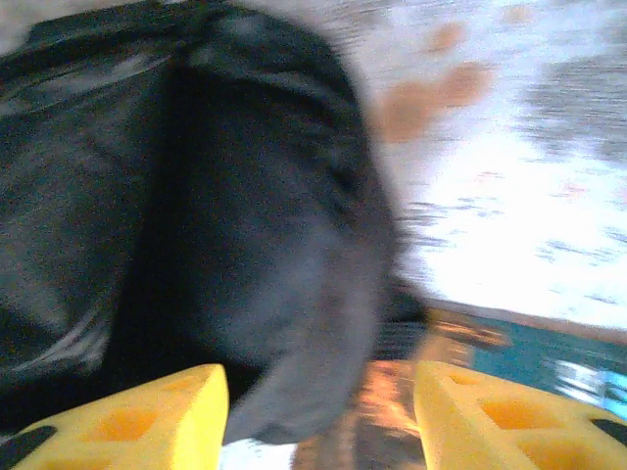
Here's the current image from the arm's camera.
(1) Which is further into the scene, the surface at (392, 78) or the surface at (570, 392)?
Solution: surface at (392, 78)
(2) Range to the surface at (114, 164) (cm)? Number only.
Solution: 27.9
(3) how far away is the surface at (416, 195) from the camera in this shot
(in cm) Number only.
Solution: 26.2
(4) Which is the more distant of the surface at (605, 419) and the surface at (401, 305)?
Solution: surface at (401, 305)
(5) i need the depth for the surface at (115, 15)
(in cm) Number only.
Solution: 26.8
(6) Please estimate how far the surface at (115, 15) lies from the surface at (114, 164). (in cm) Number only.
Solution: 10.5
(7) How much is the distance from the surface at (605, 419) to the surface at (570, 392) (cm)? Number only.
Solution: 16.2
